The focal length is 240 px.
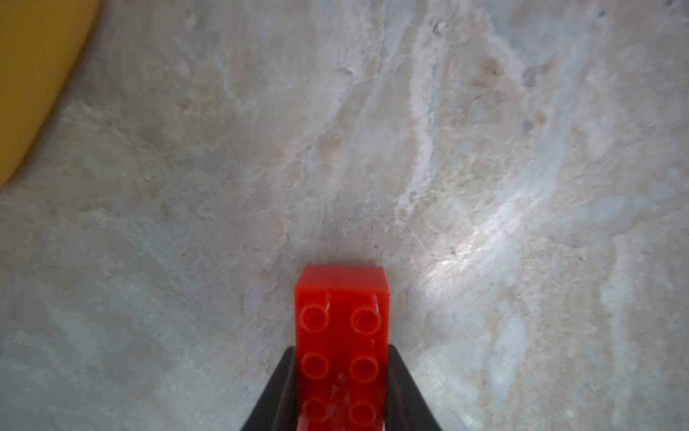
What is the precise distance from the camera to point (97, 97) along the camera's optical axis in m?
0.100

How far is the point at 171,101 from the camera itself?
98 mm

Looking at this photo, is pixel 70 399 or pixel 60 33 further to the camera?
pixel 70 399

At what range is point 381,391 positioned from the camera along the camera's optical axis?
0.082 meters

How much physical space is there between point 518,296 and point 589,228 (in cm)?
3.4

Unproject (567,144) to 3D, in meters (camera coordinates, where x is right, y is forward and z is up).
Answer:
(0.082, 0.086, 0.026)

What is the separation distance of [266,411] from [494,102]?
0.116 metres

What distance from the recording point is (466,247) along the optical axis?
0.096m

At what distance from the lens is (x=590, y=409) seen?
0.102 m

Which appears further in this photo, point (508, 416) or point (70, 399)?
point (70, 399)

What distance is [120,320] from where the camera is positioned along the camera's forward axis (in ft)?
0.387

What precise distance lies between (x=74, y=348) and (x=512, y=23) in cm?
23.5

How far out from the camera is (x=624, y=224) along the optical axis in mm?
89

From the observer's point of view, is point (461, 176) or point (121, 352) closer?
point (461, 176)

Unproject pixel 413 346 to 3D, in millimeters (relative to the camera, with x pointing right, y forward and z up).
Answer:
(32, 105, -51)

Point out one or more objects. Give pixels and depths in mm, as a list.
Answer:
- red lego (342,328): 79 mm

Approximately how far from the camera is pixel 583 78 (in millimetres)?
82

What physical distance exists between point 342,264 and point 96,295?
121mm
